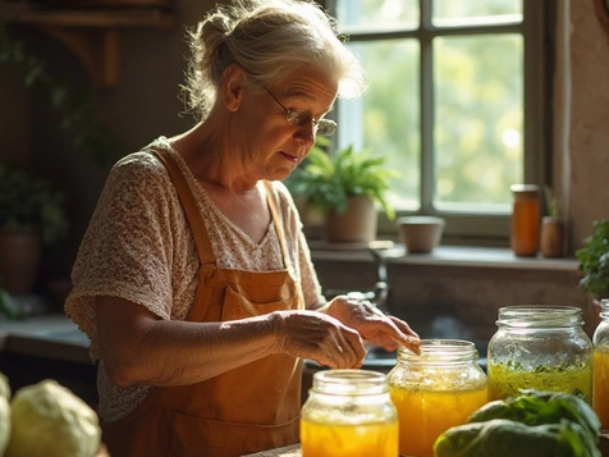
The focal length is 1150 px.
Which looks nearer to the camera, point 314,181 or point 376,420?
point 376,420

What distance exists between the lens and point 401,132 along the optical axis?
4.07m

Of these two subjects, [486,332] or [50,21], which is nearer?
[486,332]

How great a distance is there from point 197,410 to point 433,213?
1.78m

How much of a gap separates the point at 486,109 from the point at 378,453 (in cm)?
225

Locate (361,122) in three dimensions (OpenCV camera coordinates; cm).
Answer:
(21, -39, 423)

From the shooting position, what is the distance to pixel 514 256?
3582 millimetres

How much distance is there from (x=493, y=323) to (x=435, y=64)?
3.11 ft

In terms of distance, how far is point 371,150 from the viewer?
405 centimetres

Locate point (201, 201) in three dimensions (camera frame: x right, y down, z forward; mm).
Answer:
(-215, -56, 2416)

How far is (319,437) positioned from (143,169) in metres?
0.78

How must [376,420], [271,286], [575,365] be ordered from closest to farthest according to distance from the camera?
[376,420], [575,365], [271,286]

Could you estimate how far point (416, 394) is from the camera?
203 centimetres

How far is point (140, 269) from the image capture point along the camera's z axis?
7.19 ft

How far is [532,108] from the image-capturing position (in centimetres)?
371

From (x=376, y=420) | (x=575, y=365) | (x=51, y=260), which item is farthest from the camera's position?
(x=51, y=260)

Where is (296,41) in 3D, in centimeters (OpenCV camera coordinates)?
(-2, -38, 237)

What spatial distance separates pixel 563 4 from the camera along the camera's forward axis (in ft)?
11.7

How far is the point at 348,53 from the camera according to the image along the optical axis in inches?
95.8

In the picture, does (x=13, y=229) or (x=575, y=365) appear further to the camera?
(x=13, y=229)

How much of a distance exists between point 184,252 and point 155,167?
185mm

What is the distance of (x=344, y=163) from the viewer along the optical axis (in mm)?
3948

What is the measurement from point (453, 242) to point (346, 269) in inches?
15.0
